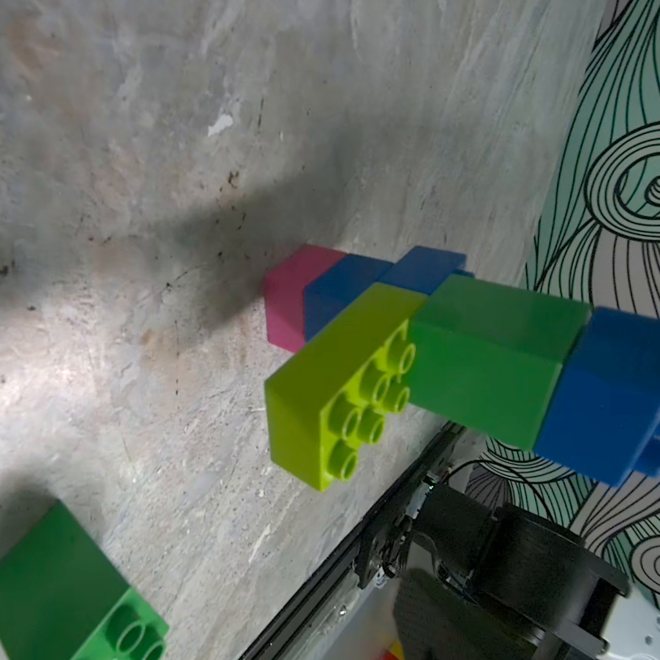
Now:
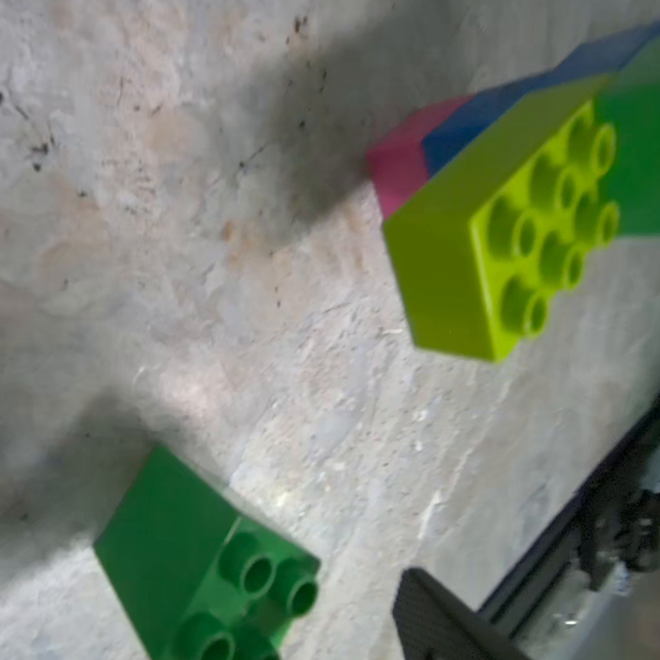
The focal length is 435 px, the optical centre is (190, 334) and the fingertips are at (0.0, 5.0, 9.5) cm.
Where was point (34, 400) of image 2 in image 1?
out of view
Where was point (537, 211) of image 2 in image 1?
[362, 399]
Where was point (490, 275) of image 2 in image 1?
[326, 440]
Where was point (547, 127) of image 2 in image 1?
[378, 338]
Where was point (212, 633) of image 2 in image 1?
out of view
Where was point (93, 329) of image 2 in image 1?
[20, 419]
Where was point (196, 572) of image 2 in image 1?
[84, 637]
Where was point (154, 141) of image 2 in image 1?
[100, 265]
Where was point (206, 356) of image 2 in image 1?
[112, 435]
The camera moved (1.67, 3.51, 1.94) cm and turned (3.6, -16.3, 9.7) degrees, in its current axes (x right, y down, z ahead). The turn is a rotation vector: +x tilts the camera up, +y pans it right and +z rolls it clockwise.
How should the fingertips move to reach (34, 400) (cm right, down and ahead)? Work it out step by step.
Same point in image 1: out of view, so can't triangulate
Estimated depth ≈ 10.1 cm
Right of the camera = (x - centre x) × depth / focal length = (34 - 190) × 10.1 / 435 = -3.6 cm
Down from the camera = (y - centre y) × depth / focal length = (400 - 334) × 10.1 / 435 = 1.5 cm
From the fingertips = (right, down, depth) - fingertips = (-3.6, 1.5, 10.1) - (0.0, 5.0, 9.5) = (-3.6, -3.5, 0.6) cm
Between the fingers? no
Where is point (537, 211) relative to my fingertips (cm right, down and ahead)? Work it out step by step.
Same point in image 1: (362, 399)
Lens distortion: small
Corrected for the turn = (362, 399) rotated by (-3.6, 16.3, -9.7) degrees = (544, 394)
Parallax in y = 394 - 211 = 183 px
Pixels from centre = 394 - 334 = 60 px
Depth = (focal length × move down - pixels from centre × move ahead) / parallax = (435 × 3.51 - 60 × 1.94) / 183 = (1526.85 - 116.4) / 183 = 1410.45 / 183 = 7.7 cm
Right of the camera = (x - centre x) × depth / focal length = (537 - 190) × 7.7 / 435 = 6.1 cm
Down from the camera = (y - centre y) × depth / focal length = (211 - 334) × 7.7 / 435 = -2.2 cm
From the fingertips = (right, down, depth) - fingertips = (6.1, -2.2, 7.7) - (0.0, 5.0, 9.5) = (6.1, -7.2, -1.8) cm
Between the fingers? no
